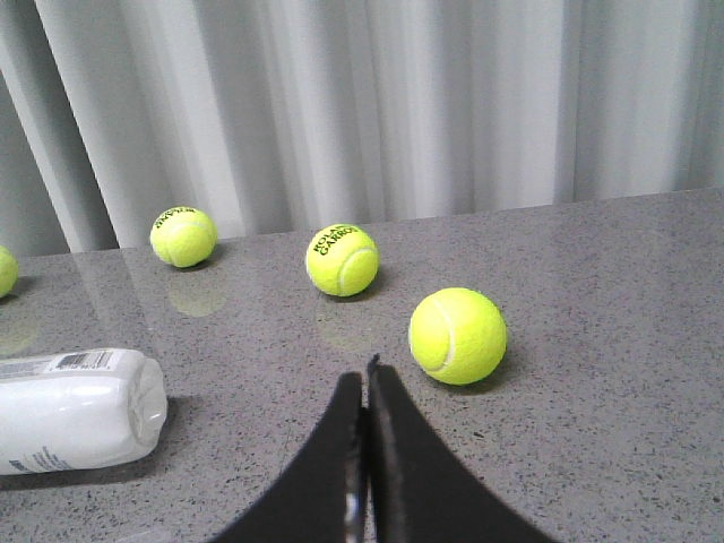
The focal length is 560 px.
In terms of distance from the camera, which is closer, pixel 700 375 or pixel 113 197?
pixel 700 375

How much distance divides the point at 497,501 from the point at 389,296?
1.470 ft

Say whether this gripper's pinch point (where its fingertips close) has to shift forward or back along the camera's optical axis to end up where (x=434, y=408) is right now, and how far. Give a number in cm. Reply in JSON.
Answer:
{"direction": "forward", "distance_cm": 25.7}

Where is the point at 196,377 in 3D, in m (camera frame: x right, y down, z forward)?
(-0.127, 0.093, 0.440)

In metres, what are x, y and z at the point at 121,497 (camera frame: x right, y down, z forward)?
(-0.143, 0.144, 0.340)

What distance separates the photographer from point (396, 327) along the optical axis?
0.469 metres

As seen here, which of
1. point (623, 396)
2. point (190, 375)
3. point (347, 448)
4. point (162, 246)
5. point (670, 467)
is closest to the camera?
point (347, 448)

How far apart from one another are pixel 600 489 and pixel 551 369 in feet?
0.339

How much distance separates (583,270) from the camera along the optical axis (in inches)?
20.35

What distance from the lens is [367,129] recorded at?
663 millimetres

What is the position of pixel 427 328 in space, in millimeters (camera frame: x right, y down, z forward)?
(46, 47, 374)

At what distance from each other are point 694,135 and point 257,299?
53.3cm

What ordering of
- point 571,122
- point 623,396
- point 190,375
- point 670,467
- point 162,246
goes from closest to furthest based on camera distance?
point 670,467
point 623,396
point 190,375
point 162,246
point 571,122

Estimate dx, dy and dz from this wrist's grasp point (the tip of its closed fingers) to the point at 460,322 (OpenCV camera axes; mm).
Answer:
(64, 10, 248)

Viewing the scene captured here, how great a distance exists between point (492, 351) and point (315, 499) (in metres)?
0.315

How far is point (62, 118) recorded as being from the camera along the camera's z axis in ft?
2.177

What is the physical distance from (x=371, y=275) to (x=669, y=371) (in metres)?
0.248

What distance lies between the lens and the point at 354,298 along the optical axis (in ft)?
1.714

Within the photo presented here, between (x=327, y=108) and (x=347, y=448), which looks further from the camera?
(x=327, y=108)

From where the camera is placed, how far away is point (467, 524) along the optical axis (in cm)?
6.3

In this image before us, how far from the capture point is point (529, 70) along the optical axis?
617 mm

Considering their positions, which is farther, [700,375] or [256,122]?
[256,122]

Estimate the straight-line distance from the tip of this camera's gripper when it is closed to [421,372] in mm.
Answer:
301

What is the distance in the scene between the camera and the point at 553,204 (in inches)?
26.52

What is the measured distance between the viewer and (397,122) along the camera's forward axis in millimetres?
655

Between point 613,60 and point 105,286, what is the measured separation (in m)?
0.612

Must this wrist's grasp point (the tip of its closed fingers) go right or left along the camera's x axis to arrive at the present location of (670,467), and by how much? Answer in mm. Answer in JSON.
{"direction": "right", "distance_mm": 170}
